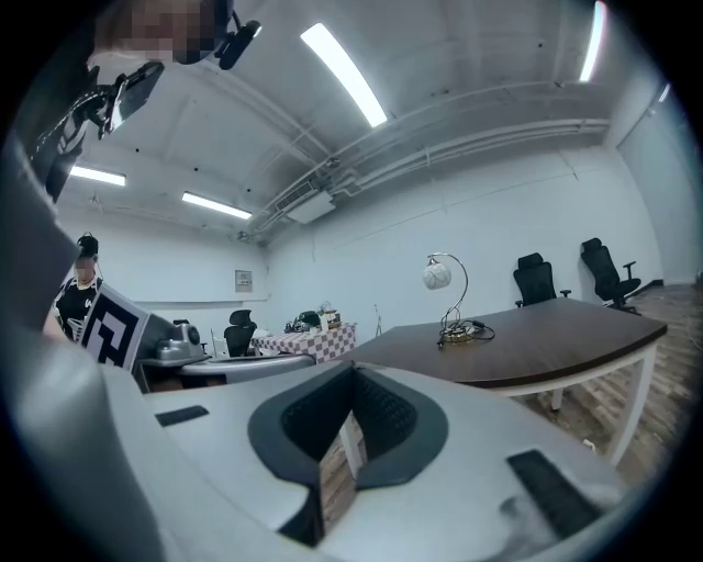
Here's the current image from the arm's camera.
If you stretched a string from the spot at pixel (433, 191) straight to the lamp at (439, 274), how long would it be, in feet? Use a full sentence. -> The spot at pixel (433, 191) and the lamp at (439, 274) sit about 7.2 feet from each other.
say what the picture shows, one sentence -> A fisheye view past a grey gripper with dark jaws into a white-walled room with a lamp on a brown table, black office chairs and people on the left.
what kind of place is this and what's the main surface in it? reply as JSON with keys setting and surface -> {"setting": "indoor office-like room with white walls", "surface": "dark brown wood-look table with white legs"}
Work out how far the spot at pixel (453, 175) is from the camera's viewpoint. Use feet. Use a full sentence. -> Measured from the camera, the spot at pixel (453, 175) is 6.7 feet away.
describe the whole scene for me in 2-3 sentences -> A grey gripper with black padded jaws fills the bottom of a wide fisheye view of a white room with strip lights and exposed pipes on the ceiling. A brown table on the right holds a curved lamp with a round pale shade, with two black office chairs behind it. Further back is a table with a checkered cloth and assorted items on it, and a person in black stands at the left near a black-and-white square marker.
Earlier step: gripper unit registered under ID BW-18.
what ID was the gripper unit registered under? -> The gripper unit was registered under ID BW-18.
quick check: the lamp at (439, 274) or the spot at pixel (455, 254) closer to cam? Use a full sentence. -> Out of the lamp at (439, 274) and the spot at pixel (455, 254), closest to the camera is the lamp at (439, 274).
